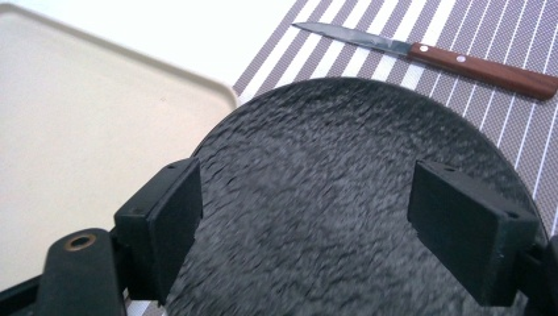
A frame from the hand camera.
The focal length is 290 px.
Question: Measure how far point (88, 183) and the knife at pixel (427, 55) are from each other. (Unit: centimetres) A rough figure will do. Tell me briefly.
Answer: ~28 centimeters

Question: Estimate the distance from the camera to point (88, 183). (Unit: centimetres) A rough figure will do. Tell me briefly.
Answer: I'd say 22 centimeters.

Question: How far away from the viewer does the knife at pixel (427, 55) sit, in centimetres? A rough figure will do. Tell me briefly.
Answer: Roughly 22 centimeters from the viewpoint.

Question: From this vantage point, how far off is the dark plate at pixel (349, 198), in centimetres? A rough figure will do. Tell me briefly.
Answer: The depth is 18 centimeters.

Question: Work out how far point (441, 124) is from the dark plate at pixel (349, 198). (Unit: centimetres) A rough figure will do. Tell me briefly.
Answer: About 7 centimeters, straight-line.

Question: Quick sanity check: point (199, 65) more than 53 centimeters out from the camera?
Answer: nope

